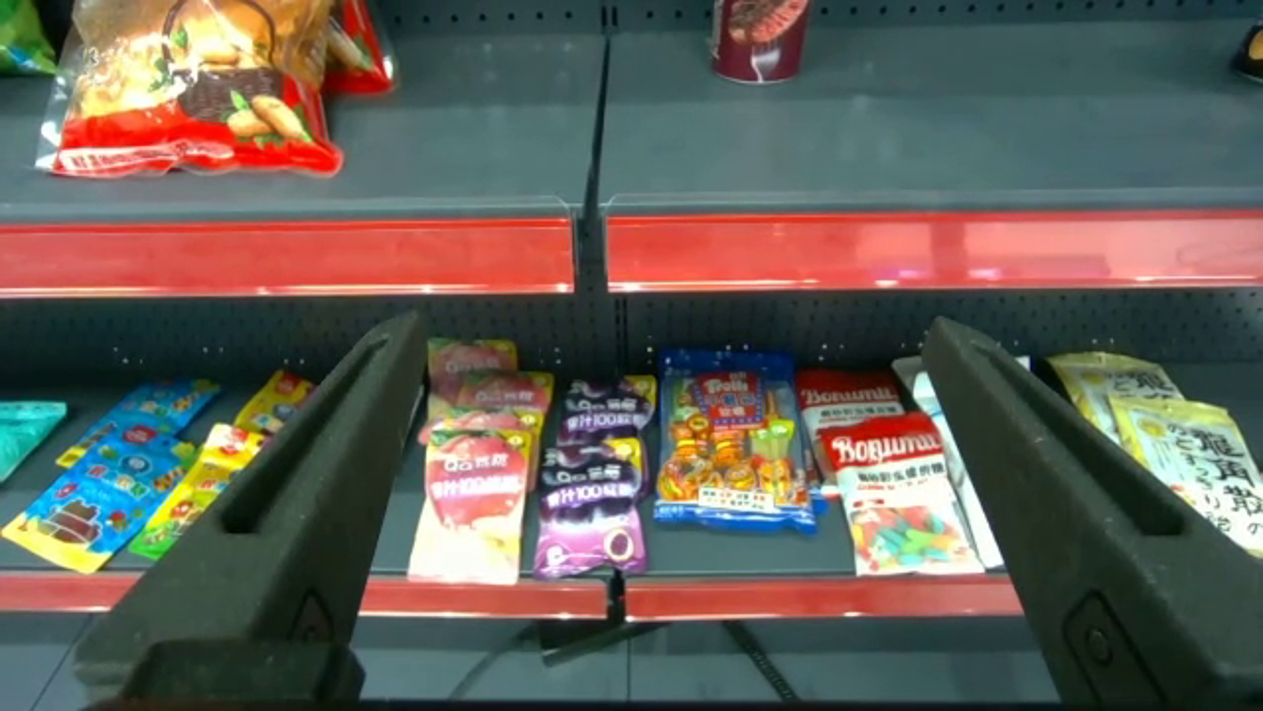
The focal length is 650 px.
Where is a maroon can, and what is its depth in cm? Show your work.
Location: (742, 38)
Edge pixels: (713, 41), (804, 41)
Apparent size = 804 - 713 = 91 px
True size ~ 6.4 cm
Distance from the camera = focal length * true size / apparent size = 650 * 6.4 / 91 = 45.7 cm
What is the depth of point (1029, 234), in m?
0.336
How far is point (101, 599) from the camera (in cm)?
69.8
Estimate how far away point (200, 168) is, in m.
0.389
